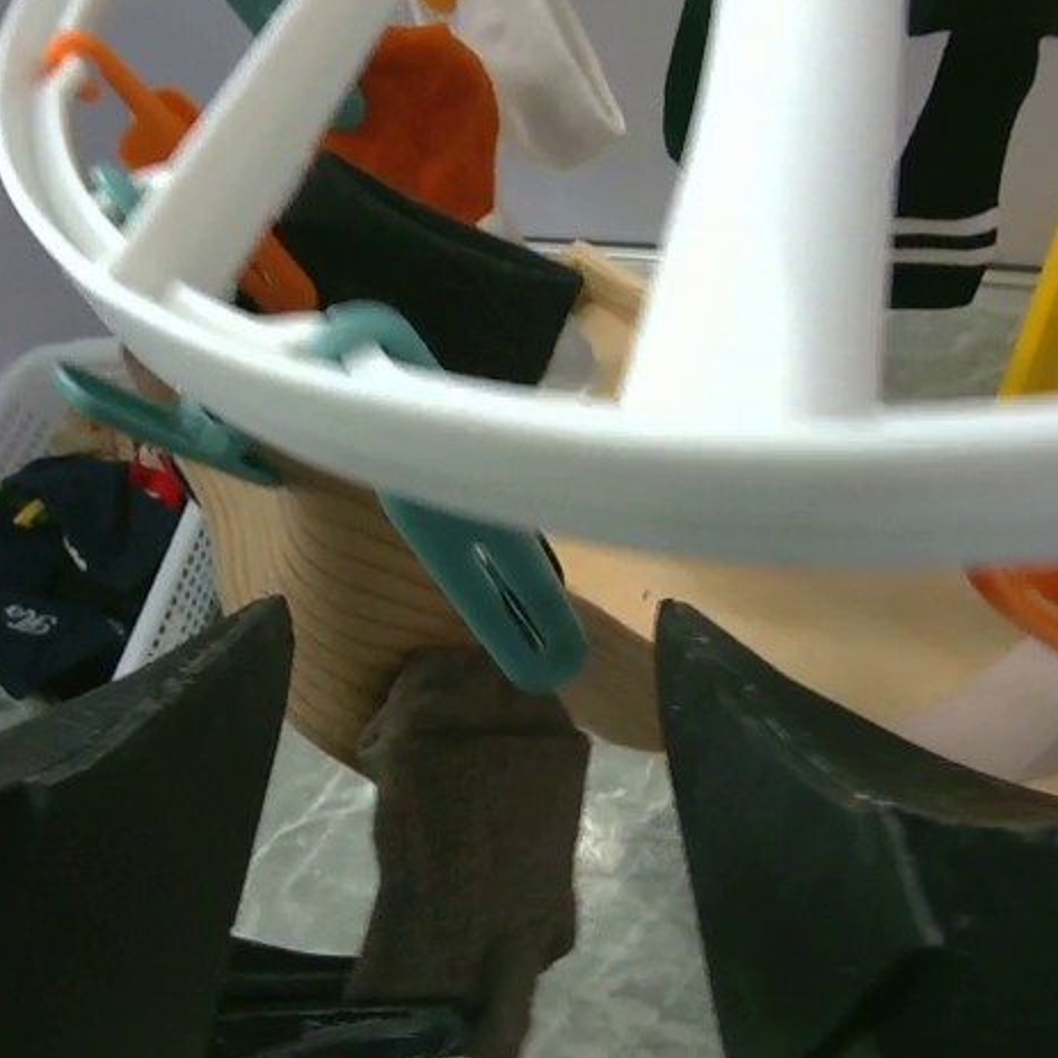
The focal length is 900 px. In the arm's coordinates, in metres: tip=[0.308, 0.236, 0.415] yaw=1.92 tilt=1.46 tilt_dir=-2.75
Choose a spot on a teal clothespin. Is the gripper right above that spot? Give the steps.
Teal clothespin: at (506, 602)
Where the gripper would land: (466, 621)
Error right in the picture ≈ 0.011 m
Error up in the picture ≈ -0.005 m (as if seen from straight overhead; perspective puts the point's pixel above the landing spot)
Picture right, in the arm's axes = (cos(yaw), sin(yaw)) = (cos(1.92), sin(1.92)) = (-0.342, 0.940)
Picture up, in the arm's axes = (-sin(yaw), cos(yaw)) = (-0.940, -0.342)
Move = error right × picture right + error up × picture up = 0.011 × (-0.342, 0.940) + (-0.005) × (-0.940, -0.342) = (0.001, 0.012) m
Goal = tip + move = (0.308, 0.236) + (0.001, 0.012) = (0.309, 0.248) m
Length of the move = √(0.001² + 0.012²) = 0.012 m
Lined up (within 0.02 m)? 0.012 < 0.02, so yes
